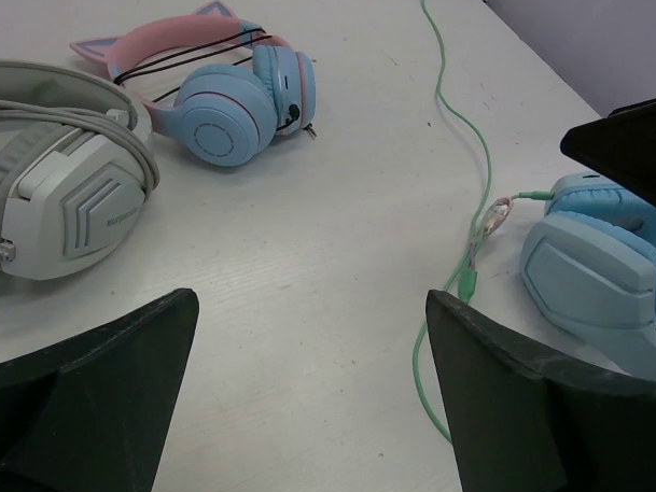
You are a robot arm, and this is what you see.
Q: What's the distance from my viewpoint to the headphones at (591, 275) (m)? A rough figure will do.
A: ~0.32 meters.
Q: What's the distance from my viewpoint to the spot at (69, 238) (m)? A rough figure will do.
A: ~0.24 meters.
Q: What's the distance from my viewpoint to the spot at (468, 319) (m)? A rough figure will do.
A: ~0.11 meters.
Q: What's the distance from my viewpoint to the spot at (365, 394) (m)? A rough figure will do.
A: ~0.30 meters.
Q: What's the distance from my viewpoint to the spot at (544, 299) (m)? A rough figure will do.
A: ~0.37 meters.
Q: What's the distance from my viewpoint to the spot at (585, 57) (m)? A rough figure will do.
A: ~0.67 meters.
